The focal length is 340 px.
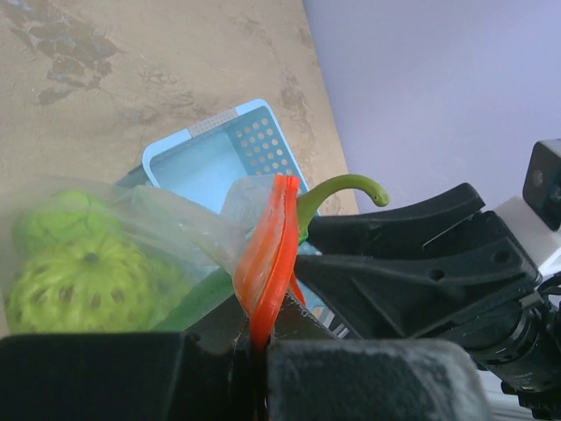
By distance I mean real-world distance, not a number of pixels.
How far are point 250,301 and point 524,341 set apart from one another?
203 millimetres

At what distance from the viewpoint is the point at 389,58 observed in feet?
2.342

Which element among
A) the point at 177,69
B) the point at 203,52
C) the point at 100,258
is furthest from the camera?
the point at 203,52

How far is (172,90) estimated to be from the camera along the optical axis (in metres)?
0.429

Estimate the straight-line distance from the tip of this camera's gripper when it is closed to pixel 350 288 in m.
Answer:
0.068

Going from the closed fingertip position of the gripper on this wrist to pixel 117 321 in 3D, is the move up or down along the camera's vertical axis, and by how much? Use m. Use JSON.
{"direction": "down", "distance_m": 0.048}

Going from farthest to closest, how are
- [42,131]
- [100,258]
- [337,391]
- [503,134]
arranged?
[503,134], [42,131], [100,258], [337,391]

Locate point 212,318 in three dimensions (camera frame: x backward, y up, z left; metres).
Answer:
(-0.088, -0.027, 0.019)

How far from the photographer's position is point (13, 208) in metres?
0.276

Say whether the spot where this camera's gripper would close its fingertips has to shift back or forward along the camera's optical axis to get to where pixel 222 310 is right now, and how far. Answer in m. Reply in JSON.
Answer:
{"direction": "back", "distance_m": 0.054}

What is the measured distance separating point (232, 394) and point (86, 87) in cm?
38.4

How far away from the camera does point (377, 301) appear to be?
193 mm

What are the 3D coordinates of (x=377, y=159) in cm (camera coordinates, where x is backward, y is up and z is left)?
(-76.6, 12.2, -20.8)

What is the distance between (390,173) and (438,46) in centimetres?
26.4

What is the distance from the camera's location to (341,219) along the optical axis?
0.738ft

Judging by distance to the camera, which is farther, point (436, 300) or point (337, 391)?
point (436, 300)

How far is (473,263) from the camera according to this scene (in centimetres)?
17.6

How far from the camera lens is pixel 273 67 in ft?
2.026

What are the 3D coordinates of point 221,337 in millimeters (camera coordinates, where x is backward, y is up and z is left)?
(-75, -27, 14)

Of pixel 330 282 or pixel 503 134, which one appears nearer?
pixel 330 282

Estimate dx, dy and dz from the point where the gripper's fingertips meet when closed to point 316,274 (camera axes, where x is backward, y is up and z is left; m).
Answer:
(-0.045, -0.009, -0.026)

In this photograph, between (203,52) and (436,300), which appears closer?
(436,300)

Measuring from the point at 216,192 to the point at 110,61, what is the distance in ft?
0.623

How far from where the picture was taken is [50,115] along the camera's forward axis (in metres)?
0.314

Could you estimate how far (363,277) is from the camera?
0.624 feet

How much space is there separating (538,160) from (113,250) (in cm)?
27.8

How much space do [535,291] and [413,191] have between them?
0.588 m
